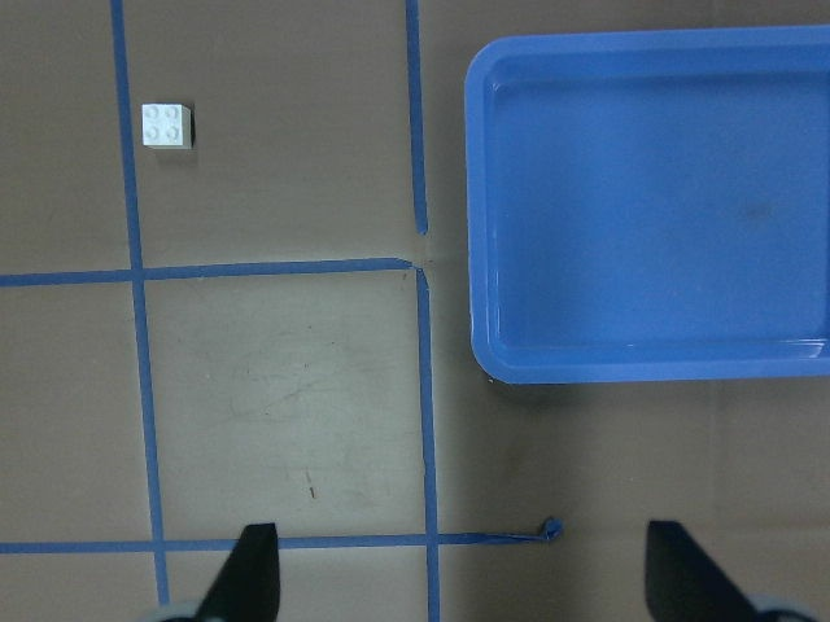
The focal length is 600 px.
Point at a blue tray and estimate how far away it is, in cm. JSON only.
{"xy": [650, 171], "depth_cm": 48.6}
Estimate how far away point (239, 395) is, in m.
0.52
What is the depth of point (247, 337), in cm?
51.1
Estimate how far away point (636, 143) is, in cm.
48.4
